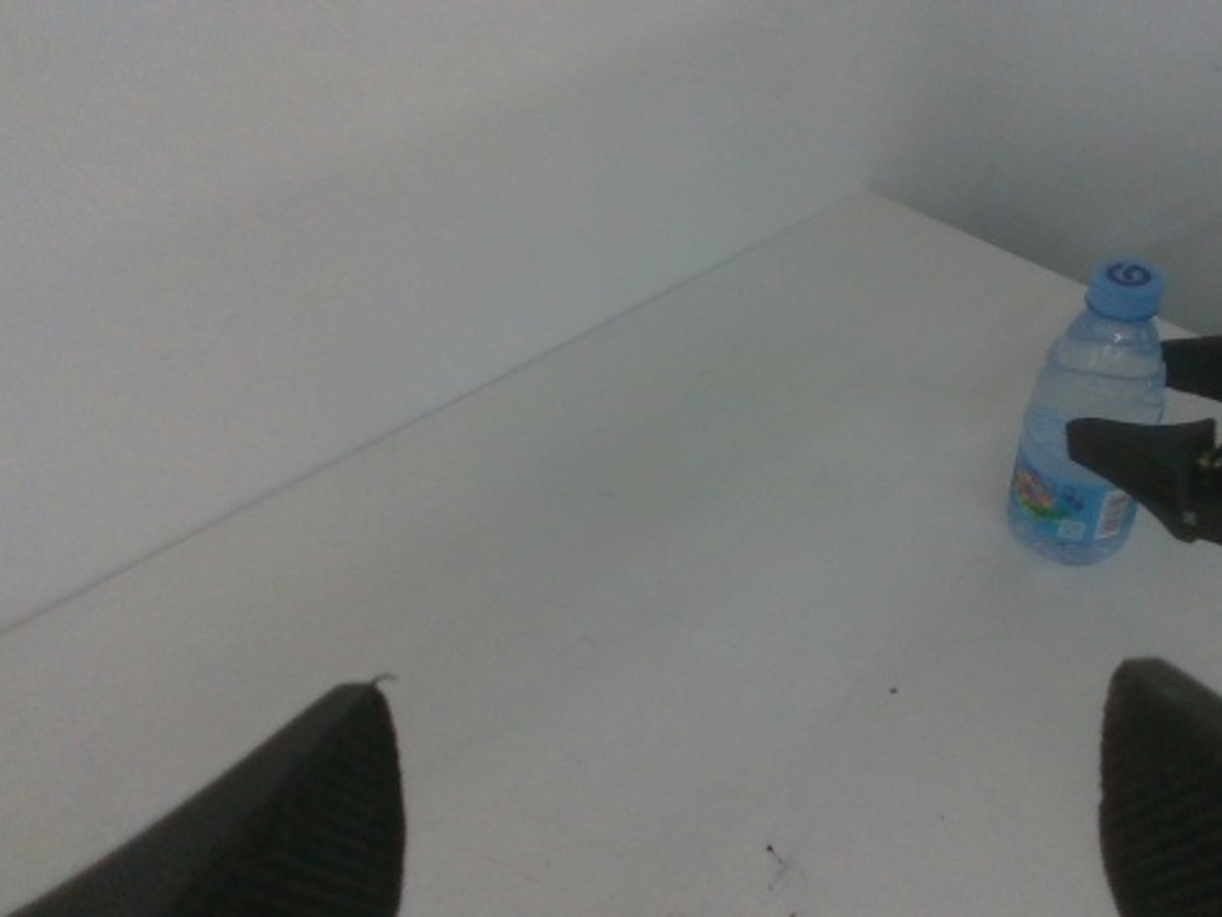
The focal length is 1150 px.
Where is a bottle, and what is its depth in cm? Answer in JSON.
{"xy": [1103, 378], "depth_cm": 52.4}
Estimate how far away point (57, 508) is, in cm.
59.4
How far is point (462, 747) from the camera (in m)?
0.537
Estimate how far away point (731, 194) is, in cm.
83.0
